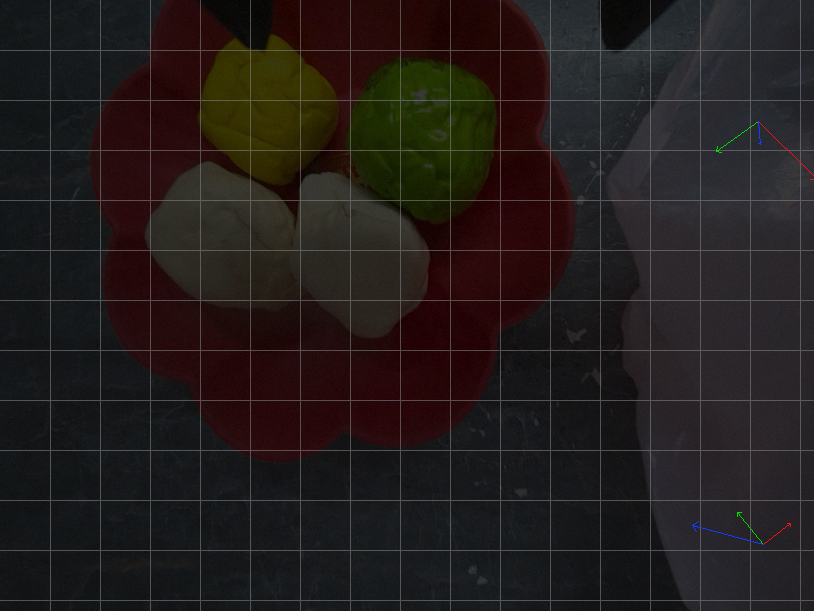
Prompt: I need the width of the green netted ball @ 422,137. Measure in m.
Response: 0.068

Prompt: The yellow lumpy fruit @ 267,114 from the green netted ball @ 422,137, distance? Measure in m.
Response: 0.084

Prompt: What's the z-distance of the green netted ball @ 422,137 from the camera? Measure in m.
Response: 0.171

